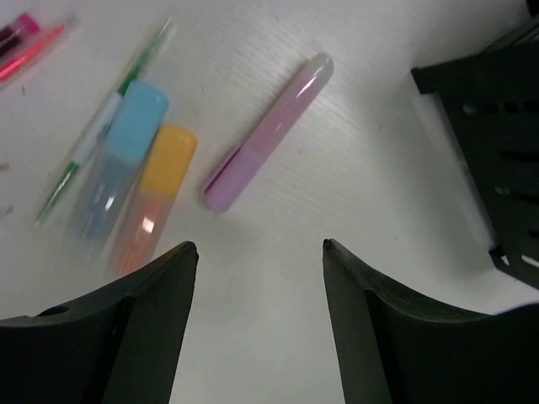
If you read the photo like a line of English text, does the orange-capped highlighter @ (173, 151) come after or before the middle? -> before
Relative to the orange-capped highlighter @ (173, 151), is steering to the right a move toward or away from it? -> away from
